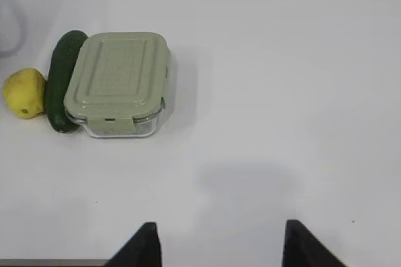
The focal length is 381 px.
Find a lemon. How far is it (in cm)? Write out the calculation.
Pixel: (25, 93)
Opposite edges: (23, 69), (23, 118)
Span in pixels = 118 - 69 = 49 px
True span ≈ 5.7 cm
Depth = focal length * true span / span in pixels = 381 * 5.7 / 49 = 44.3 cm
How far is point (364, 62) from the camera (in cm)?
50.2
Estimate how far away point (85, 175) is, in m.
0.406
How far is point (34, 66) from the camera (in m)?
0.505
